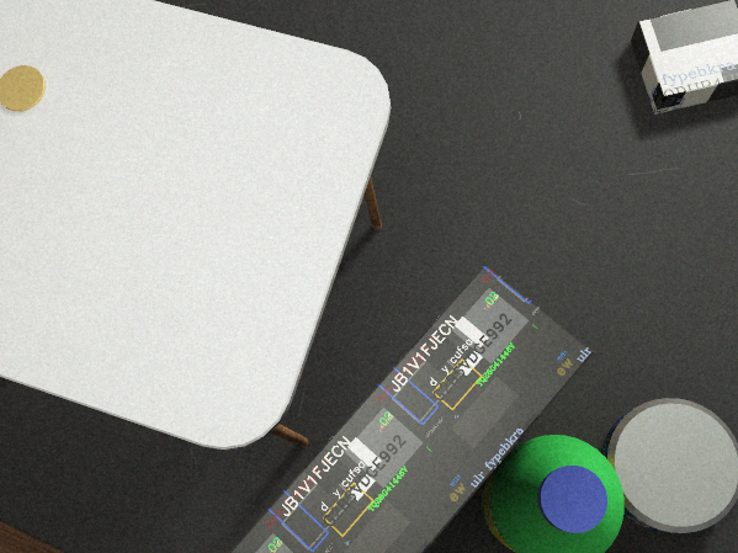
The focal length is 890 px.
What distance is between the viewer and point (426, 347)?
1.177ft

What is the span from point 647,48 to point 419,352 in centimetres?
39.5

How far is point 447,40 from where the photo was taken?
0.697m

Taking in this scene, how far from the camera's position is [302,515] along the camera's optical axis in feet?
1.136

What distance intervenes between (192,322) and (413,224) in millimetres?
272

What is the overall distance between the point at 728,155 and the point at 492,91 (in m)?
0.180

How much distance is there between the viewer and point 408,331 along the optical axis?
2.101ft

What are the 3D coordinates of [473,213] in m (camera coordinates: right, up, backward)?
(0.077, 0.046, -0.659)

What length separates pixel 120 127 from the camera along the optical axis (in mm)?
452

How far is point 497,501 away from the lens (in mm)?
464

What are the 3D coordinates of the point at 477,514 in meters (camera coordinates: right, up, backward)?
(0.073, -0.161, -0.604)

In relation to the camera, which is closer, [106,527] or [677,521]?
[677,521]

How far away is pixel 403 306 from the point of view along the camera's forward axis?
64.5 cm

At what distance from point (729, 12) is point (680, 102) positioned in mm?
73

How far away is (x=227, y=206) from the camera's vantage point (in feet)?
1.430
